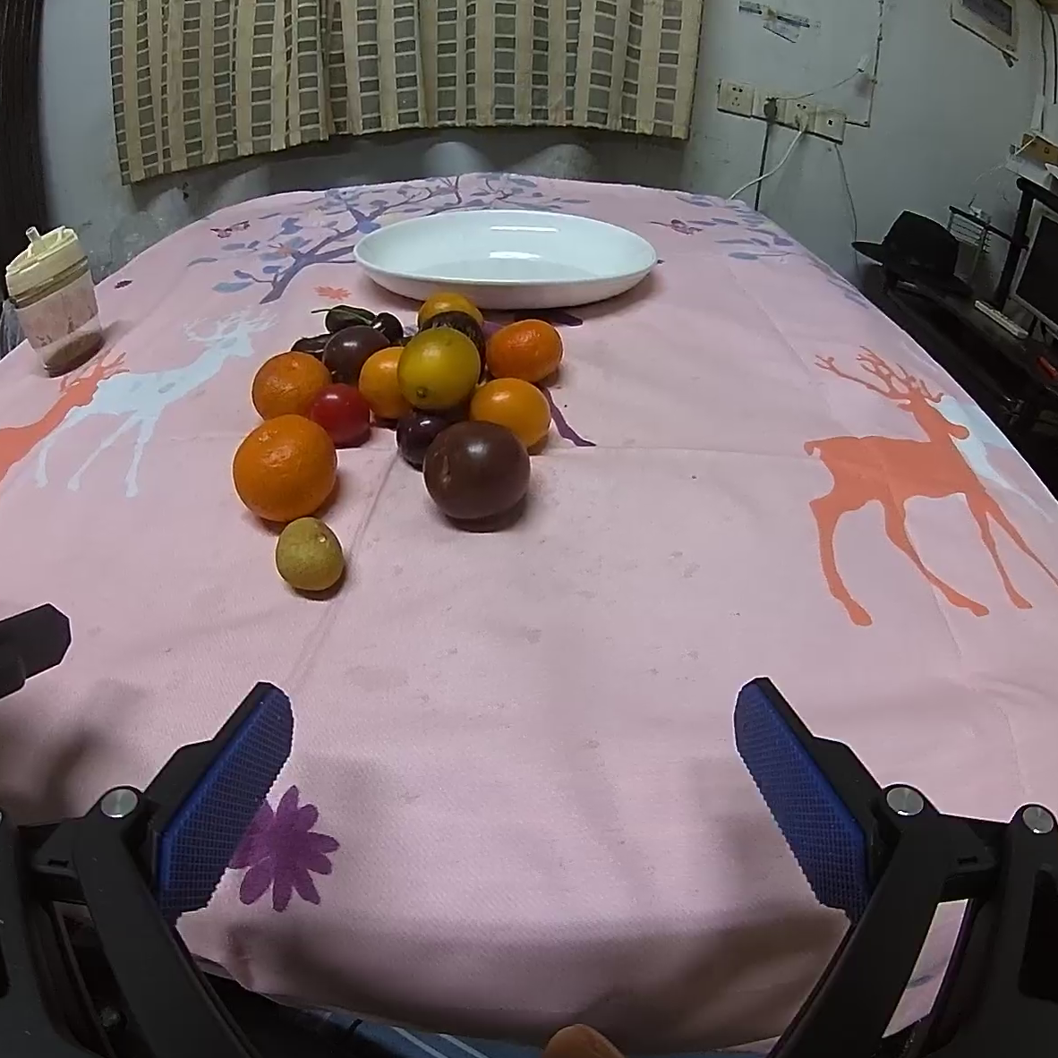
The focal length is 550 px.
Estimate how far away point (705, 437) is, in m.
0.264
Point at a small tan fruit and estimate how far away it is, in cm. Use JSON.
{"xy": [310, 553], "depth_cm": 18.2}
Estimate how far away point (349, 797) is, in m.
0.130
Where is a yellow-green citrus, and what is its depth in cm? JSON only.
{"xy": [438, 367], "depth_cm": 22.7}
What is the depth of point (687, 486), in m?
0.233
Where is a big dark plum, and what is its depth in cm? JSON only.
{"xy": [475, 470], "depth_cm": 20.0}
